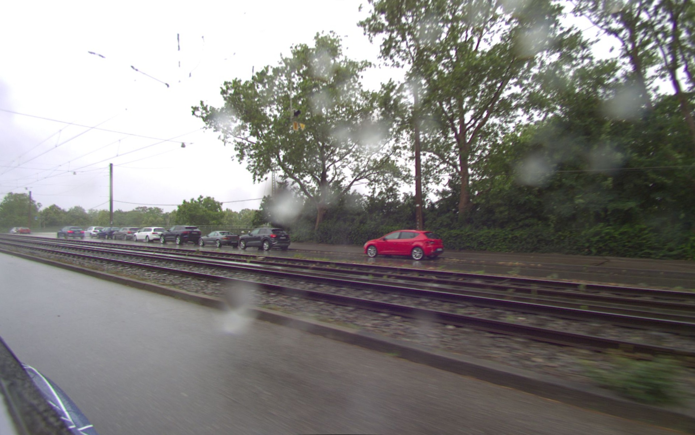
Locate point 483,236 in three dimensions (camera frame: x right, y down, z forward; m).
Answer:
(8.26, 1.13, 21.07)

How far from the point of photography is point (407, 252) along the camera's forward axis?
1755cm

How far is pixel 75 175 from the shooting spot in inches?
1794

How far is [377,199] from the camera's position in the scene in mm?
27758

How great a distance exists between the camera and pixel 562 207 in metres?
18.3

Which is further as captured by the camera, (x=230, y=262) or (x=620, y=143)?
(x=620, y=143)

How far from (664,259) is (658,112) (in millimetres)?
6210

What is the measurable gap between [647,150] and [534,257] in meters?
7.11

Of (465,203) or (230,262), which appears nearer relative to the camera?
(230,262)

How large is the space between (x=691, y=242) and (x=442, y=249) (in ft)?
34.4

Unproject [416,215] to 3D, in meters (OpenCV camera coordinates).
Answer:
(5.29, -0.05, 25.77)

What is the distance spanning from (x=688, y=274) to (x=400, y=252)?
10599 mm

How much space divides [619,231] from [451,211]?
9.86 m

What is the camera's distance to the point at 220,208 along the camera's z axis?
182 ft

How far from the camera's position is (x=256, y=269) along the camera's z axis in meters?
11.3

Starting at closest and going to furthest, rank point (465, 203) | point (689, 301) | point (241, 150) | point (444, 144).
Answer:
point (689, 301), point (465, 203), point (444, 144), point (241, 150)

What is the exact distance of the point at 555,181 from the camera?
18255 mm

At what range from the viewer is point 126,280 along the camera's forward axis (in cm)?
880

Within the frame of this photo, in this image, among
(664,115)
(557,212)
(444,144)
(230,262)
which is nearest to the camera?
(230,262)

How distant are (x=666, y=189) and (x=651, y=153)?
6.35ft

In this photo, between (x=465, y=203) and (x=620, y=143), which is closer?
(x=620, y=143)

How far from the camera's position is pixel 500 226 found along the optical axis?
21.4 meters

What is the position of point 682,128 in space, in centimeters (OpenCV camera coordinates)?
(1780, -448, 1890)
